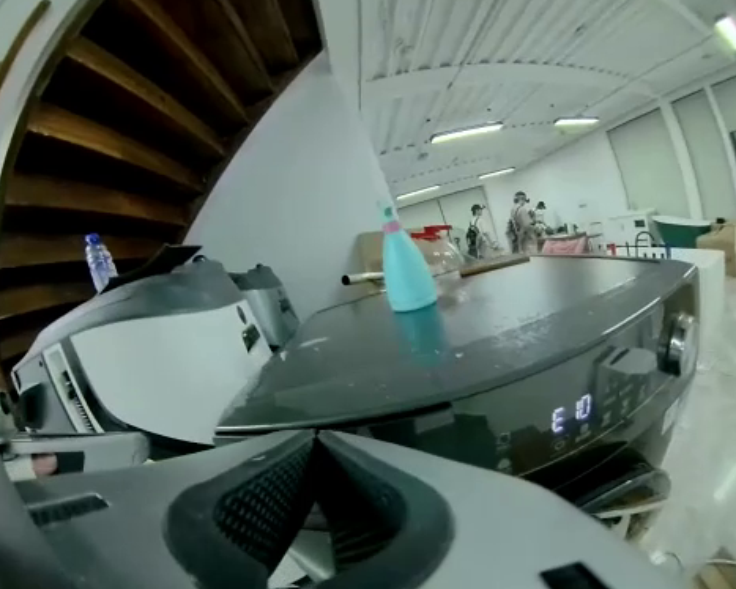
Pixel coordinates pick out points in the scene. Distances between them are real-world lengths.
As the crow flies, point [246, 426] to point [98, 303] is 45cm.
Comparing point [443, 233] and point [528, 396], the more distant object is point [443, 233].
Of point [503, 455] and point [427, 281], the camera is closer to point [503, 455].
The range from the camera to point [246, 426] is 17cm.
